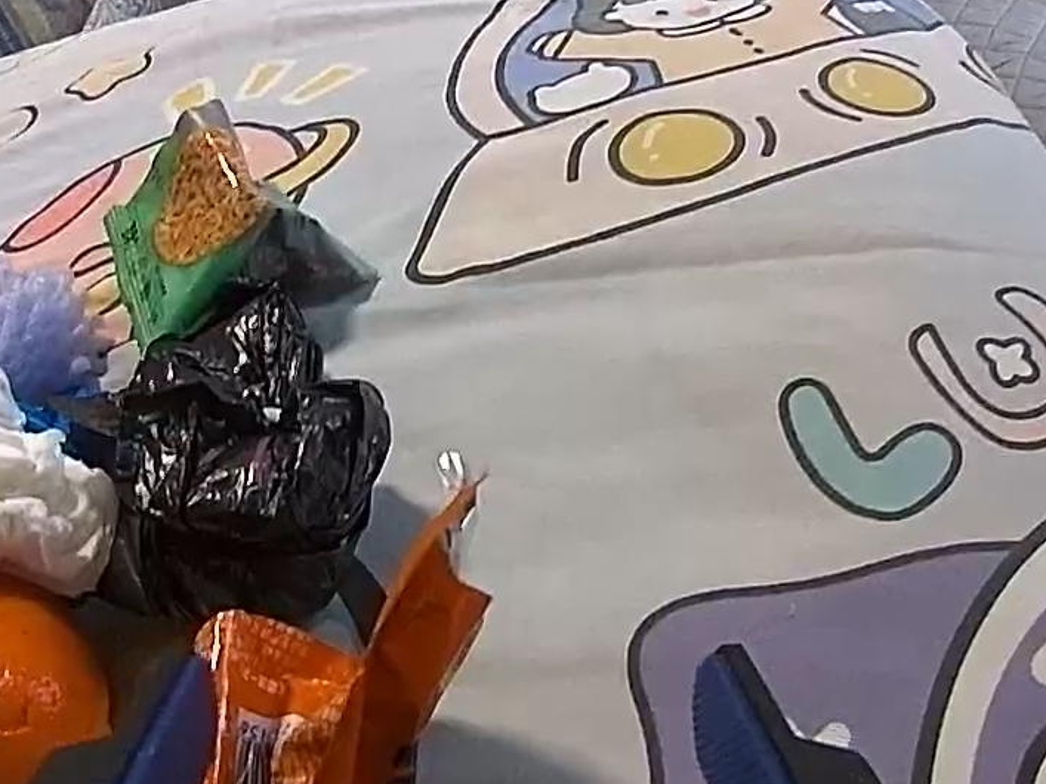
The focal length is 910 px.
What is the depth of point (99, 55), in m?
0.502
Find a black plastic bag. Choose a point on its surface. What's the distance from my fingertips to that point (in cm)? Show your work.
Where the fingertips would meet: at (463, 676), depth ≈ 12.9 cm
Black plastic bag: at (247, 460), depth ≈ 17.6 cm
Ahead = object depth − fingertip depth = 17.6 − 12.9 = 4.7 cm
Right of the fingertips ≈ -4.2 cm
Down from the fingertips ≈ -3.0 cm
Distance = √(ahead² + right² + down²) = √(4.7² + (-4.2)² + (-3.0)²) = 7.0 cm
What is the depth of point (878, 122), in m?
0.285
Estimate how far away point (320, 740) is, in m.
0.124
